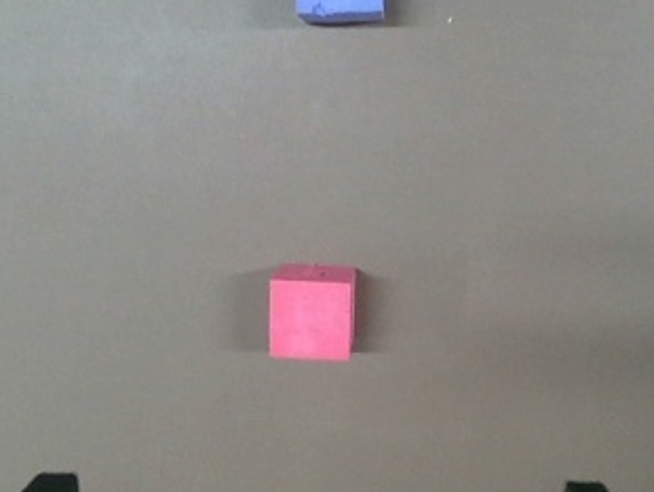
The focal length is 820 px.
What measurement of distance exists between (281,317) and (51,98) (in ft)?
0.838

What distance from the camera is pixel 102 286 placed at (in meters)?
0.677

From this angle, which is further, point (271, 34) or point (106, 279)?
point (106, 279)

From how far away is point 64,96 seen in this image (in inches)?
25.78

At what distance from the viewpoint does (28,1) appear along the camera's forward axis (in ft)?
2.117

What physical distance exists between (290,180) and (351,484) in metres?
0.257

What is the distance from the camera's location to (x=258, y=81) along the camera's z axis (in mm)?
639

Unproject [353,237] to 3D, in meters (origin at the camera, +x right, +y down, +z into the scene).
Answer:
(0.022, -0.007, 0.652)

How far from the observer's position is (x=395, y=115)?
2.081ft

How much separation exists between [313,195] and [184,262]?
11.8 centimetres

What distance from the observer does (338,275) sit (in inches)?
24.64

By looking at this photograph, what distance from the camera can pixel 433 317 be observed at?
0.657 m

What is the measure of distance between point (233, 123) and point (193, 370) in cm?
20.5

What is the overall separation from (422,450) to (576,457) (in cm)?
12.6

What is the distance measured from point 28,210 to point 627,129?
48.0cm

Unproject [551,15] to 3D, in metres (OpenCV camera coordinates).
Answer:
(0.172, -0.176, 0.611)

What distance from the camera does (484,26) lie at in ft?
2.025

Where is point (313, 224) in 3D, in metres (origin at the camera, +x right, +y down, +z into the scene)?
(-0.010, -0.017, 0.654)

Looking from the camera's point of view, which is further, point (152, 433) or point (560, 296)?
point (152, 433)

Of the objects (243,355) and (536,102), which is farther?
(243,355)

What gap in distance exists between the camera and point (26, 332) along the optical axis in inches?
27.13
